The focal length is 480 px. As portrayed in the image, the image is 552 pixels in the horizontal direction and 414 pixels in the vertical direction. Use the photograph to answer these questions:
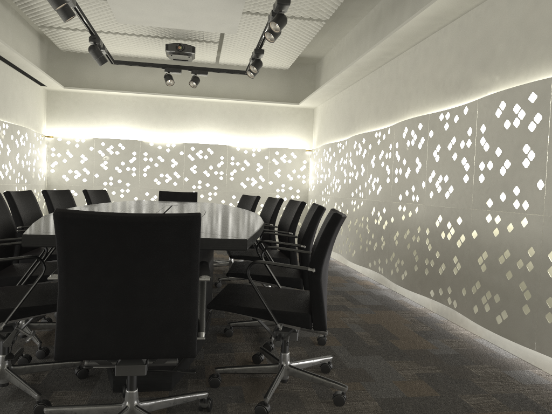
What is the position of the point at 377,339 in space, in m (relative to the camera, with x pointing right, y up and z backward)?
(0.57, -0.75, -2.72)

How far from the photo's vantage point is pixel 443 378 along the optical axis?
218 centimetres

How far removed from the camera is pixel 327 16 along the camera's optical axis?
4.56 meters

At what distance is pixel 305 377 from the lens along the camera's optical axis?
195 centimetres

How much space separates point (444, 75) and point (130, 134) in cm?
459

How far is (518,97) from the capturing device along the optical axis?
2445 mm

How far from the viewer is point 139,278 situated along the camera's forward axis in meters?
1.42

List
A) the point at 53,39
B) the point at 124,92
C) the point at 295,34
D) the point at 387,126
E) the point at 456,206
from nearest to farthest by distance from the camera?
the point at 456,206 → the point at 387,126 → the point at 295,34 → the point at 53,39 → the point at 124,92

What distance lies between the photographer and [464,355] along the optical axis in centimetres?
251

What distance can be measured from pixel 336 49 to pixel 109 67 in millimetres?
3089

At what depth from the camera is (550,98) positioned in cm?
225

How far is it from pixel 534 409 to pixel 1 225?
2.59m

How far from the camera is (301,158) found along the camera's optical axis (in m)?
6.91

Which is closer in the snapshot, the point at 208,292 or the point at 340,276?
the point at 208,292

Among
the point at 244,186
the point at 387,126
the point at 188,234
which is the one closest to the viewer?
the point at 188,234

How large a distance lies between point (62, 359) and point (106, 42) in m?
5.17

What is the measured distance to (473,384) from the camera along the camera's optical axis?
83.9 inches

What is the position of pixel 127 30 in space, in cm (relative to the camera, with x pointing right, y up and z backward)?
(-163, 193, -524)

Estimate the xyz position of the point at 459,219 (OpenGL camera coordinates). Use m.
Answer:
(1.19, -0.08, -3.12)

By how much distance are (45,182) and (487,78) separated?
548cm

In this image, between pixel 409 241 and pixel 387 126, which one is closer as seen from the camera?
pixel 409 241

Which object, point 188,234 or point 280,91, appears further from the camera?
point 280,91

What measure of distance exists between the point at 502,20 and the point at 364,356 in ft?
6.68
